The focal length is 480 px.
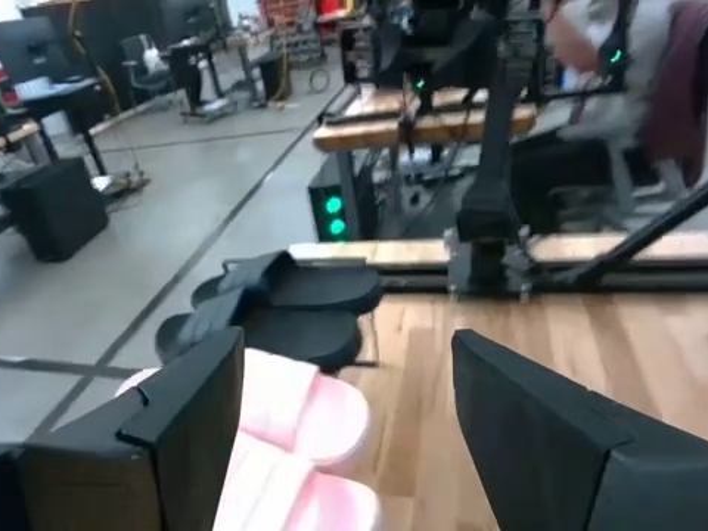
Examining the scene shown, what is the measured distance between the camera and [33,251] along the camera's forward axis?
333.9cm

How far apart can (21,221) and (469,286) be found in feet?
11.290

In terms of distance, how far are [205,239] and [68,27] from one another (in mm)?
2286

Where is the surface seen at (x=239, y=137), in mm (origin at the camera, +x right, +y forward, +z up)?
(-1268, 5202, 1409)

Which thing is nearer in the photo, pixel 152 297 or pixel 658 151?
pixel 658 151

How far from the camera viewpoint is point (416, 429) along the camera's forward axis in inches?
23.46

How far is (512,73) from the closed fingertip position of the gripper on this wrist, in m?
0.420

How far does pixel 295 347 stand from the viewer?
1.567 feet

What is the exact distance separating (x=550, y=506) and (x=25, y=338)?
3.062m

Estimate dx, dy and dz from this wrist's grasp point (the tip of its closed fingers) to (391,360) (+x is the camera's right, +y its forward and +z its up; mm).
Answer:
(53, 599, -120)

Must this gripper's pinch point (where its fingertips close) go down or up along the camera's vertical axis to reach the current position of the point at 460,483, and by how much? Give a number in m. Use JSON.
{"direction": "down", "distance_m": 0.217}

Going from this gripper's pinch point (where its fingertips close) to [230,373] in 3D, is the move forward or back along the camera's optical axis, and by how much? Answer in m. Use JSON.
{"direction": "back", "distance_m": 0.019}

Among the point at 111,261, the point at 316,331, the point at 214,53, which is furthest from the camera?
the point at 214,53

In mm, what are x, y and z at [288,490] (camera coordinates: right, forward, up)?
(-45, 322, -154)

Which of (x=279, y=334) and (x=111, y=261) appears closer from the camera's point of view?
(x=279, y=334)

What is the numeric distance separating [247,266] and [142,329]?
2115mm

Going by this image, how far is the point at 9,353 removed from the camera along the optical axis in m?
2.378

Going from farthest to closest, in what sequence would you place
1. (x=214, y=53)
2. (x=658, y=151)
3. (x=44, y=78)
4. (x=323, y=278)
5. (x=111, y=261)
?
(x=214, y=53)
(x=44, y=78)
(x=111, y=261)
(x=658, y=151)
(x=323, y=278)

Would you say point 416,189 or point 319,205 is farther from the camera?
point 416,189

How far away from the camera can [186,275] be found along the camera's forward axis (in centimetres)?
284.3

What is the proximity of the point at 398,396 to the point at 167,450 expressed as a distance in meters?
0.610

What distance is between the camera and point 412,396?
2.115ft

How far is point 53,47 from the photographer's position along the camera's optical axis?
3.653 m

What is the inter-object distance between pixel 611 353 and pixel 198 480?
0.697 metres

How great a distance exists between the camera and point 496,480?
0.086 metres

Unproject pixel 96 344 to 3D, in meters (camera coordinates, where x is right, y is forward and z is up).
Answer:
(-1.335, 2.359, -0.410)

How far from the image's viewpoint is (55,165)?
326.0cm
